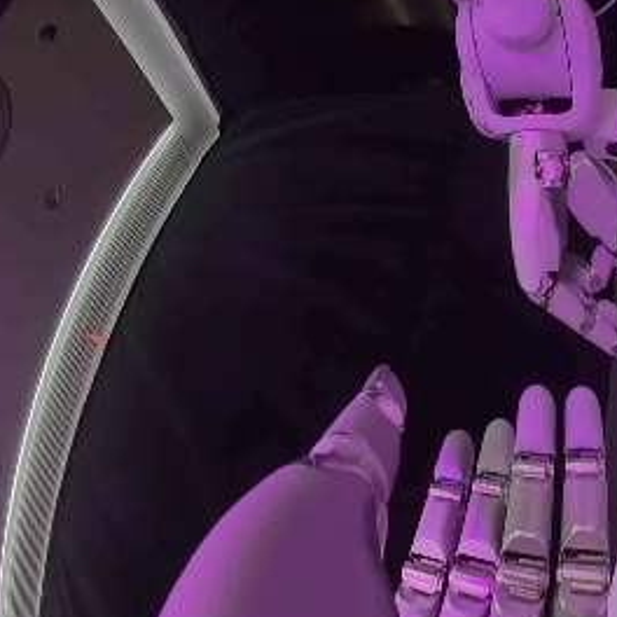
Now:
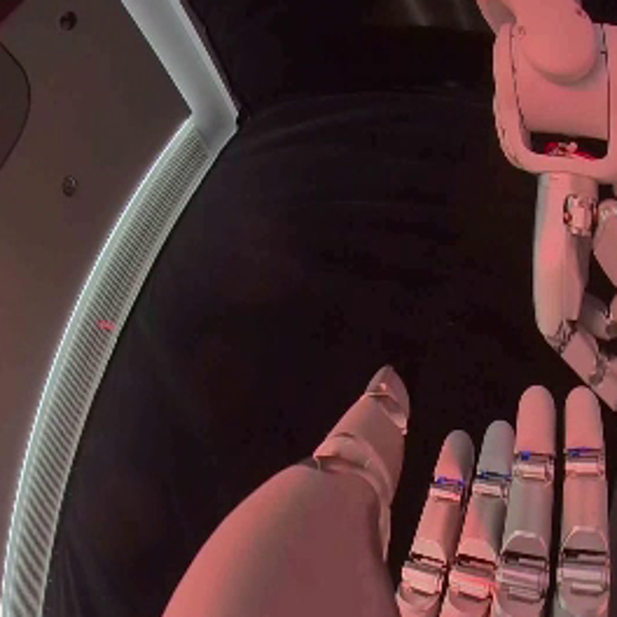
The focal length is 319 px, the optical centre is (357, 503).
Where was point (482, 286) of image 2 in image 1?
[466, 281]
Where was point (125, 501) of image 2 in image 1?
[116, 510]
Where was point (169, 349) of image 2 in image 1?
[156, 356]
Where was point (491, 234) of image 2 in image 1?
[475, 229]
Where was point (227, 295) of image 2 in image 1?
[213, 300]
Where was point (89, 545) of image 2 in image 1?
[83, 555]
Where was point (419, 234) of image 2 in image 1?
[402, 232]
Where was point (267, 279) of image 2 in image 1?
[252, 282]
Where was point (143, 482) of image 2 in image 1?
[134, 490]
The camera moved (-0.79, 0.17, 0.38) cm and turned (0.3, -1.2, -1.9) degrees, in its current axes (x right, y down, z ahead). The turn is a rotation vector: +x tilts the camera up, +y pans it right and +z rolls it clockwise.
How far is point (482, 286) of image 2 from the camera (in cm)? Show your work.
Same point in image 1: (466, 281)
Lens distortion: too large to triangulate
Depth ≈ 52.3 cm
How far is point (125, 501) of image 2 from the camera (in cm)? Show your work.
Same point in image 1: (116, 510)
Lens distortion: too large to triangulate
Depth ≈ 71.5 cm
